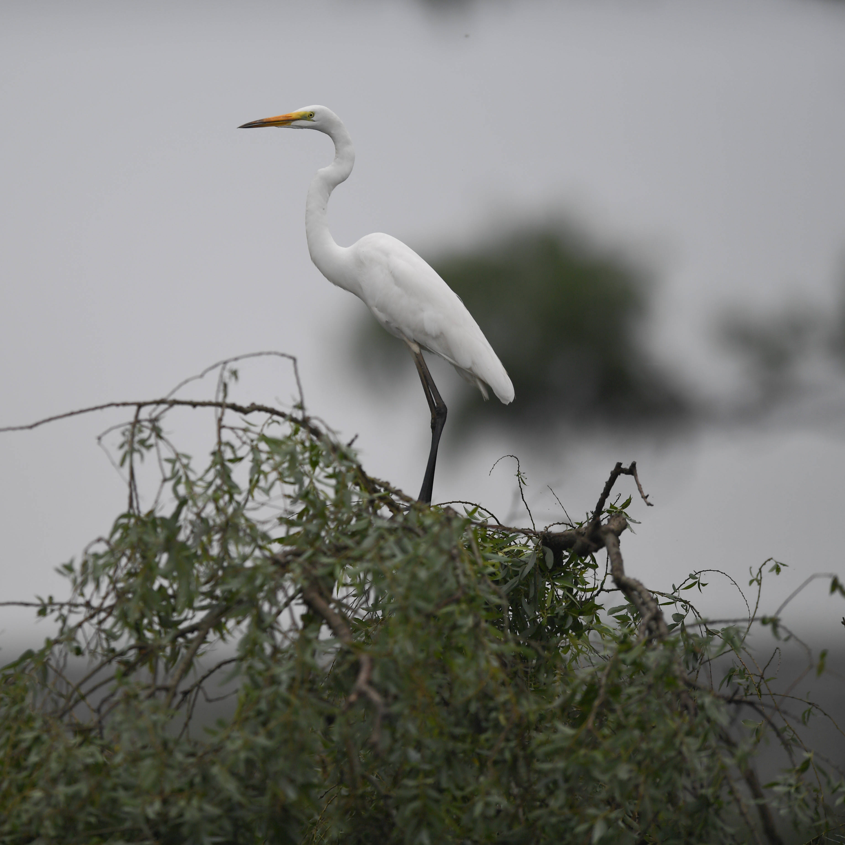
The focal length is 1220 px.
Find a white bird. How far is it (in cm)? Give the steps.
Location: (396, 284)
Edges: (285, 117), (502, 402)
Apparent size = sqrt((502 - 285)**2 + (402 - 117)**2) = 358 px
True size ~ 74.0 cm
Distance = focal length * true size / apparent size = 1220 * 74.0 / 358 = 252.2 cm
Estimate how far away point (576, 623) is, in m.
1.703
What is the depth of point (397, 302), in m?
2.521
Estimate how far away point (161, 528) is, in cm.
136.4
